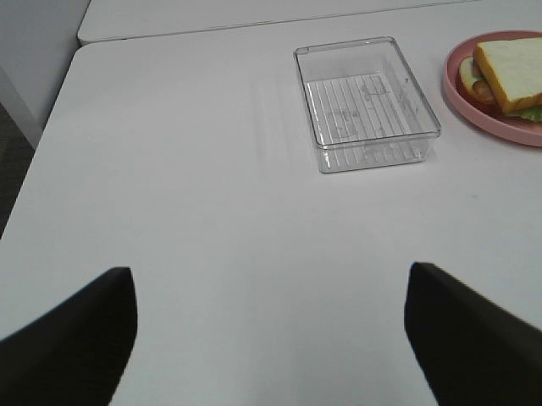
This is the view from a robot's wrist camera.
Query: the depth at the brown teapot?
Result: I can't spot any brown teapot.
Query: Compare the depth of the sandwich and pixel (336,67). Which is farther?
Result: Pixel (336,67).
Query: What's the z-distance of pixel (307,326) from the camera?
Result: 0.36 m.
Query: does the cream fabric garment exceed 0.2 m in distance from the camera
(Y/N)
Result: This image doesn't seem to have a cream fabric garment in it.
